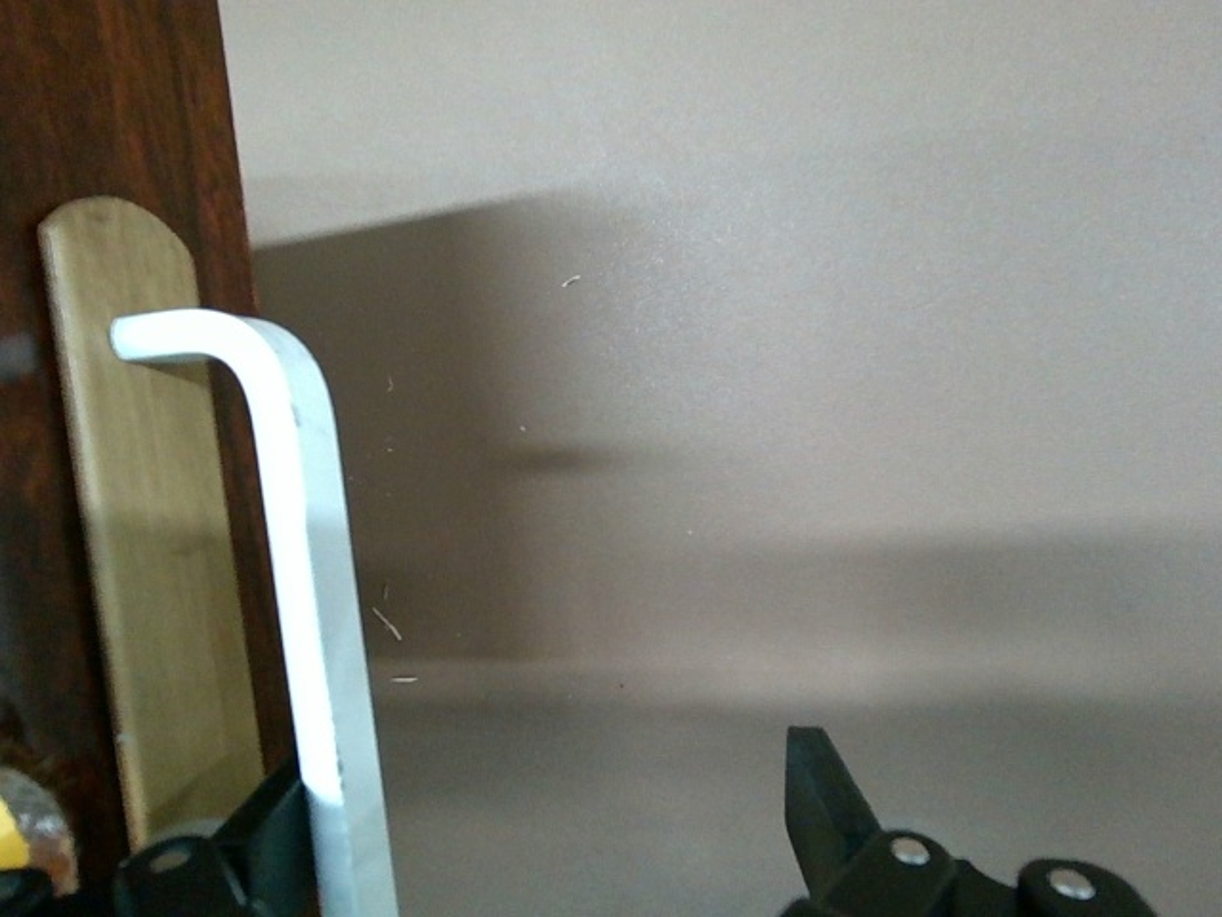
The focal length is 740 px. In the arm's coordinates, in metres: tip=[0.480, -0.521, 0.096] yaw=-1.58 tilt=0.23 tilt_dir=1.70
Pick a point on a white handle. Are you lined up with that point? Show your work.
White handle: at (308, 575)
Going straight down, the gripper lands at: (655, 604)
Offset right in the picture ≈ -0.028 m
Offset up in the picture ≈ 0.051 m
Picture right, in the arm's axes = (cos(yaw), sin(yaw)) = (cos(-1.58), sin(-1.58)) = (-0.009, -1.000)
Picture up, in the arm's axes = (-sin(yaw), cos(yaw)) = (1.000, -0.009)
Move = offset right × picture right + offset up × picture up = -0.028 × (-0.009, -1.000) + 0.051 × (1.000, -0.009) = (0.051, 0.028) m
Target = tip + move = (0.480, -0.521) + (0.051, 0.028) = (0.531, -0.493) m
Distance to move = √(0.051² + 0.028²) = 0.058 m
Lined up (within 0.02 m)? 0.058 ≥ 0.02, so no
